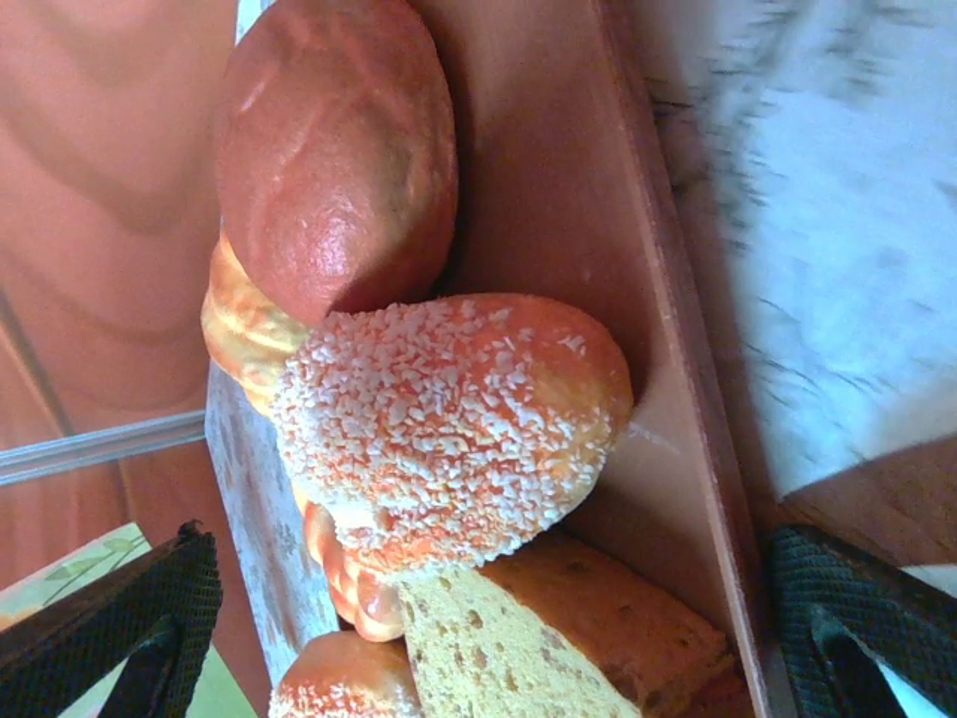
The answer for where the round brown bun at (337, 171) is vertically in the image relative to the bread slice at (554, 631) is up.
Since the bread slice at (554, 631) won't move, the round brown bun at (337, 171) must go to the right in the image to meet it.
